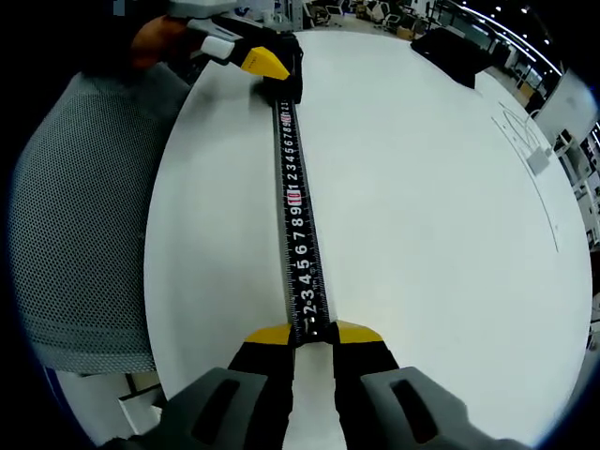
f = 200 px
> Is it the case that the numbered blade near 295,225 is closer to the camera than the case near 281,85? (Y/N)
Y
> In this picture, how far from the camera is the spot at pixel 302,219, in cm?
13.9 centimetres
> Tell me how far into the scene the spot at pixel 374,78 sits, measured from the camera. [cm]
23.0 centimetres
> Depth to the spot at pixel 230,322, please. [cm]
12.4 centimetres
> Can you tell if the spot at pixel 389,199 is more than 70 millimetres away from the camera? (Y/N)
Y
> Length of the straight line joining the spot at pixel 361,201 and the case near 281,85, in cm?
15.7 centimetres
